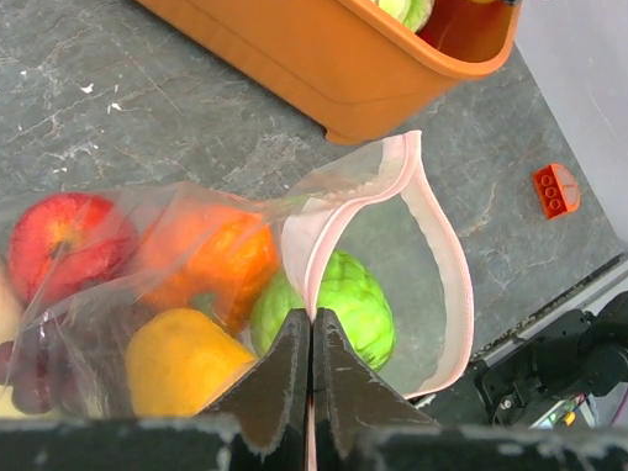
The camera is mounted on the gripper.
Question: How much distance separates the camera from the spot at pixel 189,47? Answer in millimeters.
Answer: 494 millimeters.

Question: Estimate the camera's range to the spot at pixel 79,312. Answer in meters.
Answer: 0.301 meters.

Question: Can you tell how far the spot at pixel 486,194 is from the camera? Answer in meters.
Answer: 0.627 meters.

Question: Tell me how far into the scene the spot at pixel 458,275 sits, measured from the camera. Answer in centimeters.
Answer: 24.1 centimeters.

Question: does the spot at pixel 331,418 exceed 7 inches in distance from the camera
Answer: No.

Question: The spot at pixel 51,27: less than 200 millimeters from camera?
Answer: No.

